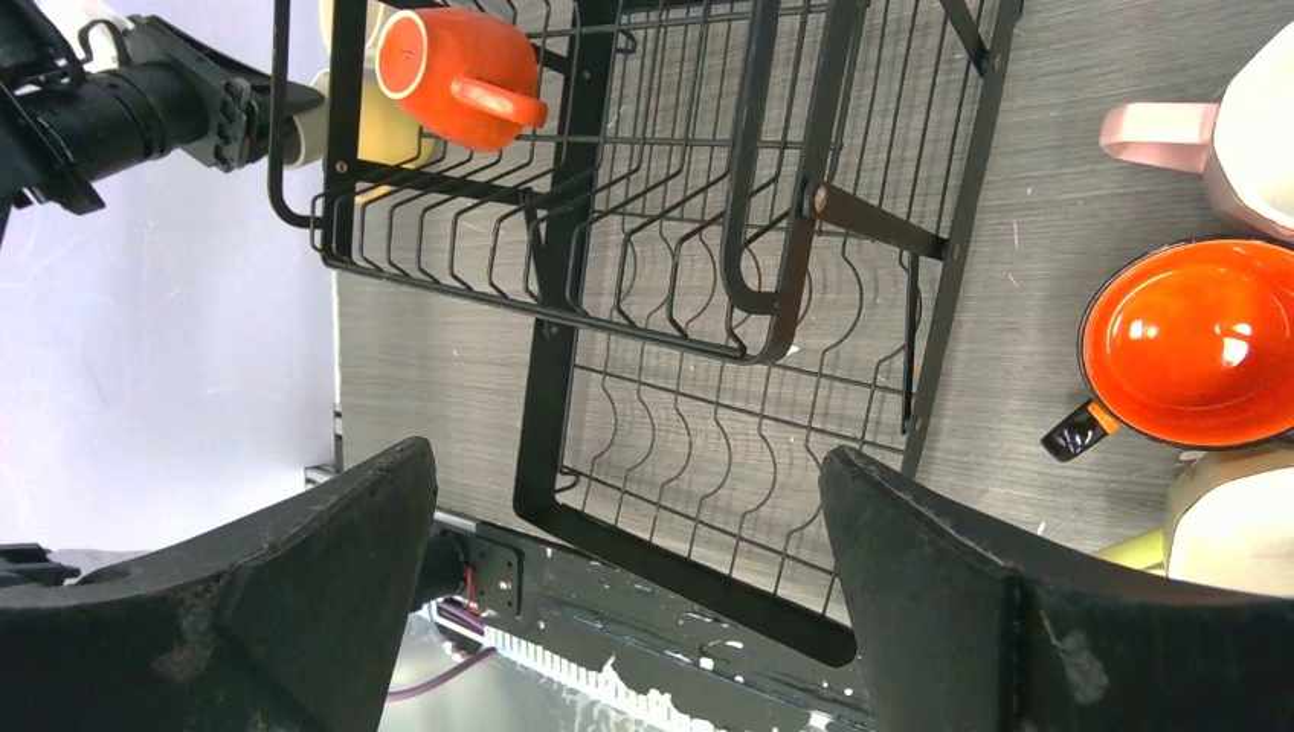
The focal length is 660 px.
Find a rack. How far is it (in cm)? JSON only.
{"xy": [806, 176], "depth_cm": 19.8}
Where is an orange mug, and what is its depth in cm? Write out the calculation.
Pixel: (455, 69)
Opposite edges: (377, 80), (537, 80)
Apparent size = 537 - 377 = 160 px
Physical size ≈ 7.3 cm
Distance from the camera = focal length * physical size / apparent size = 660 * 7.3 / 160 = 30.1 cm
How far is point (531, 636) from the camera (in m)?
0.635
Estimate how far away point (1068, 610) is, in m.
0.064
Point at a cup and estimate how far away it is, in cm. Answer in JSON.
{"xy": [1224, 141], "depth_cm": 23.9}
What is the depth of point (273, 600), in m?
0.082
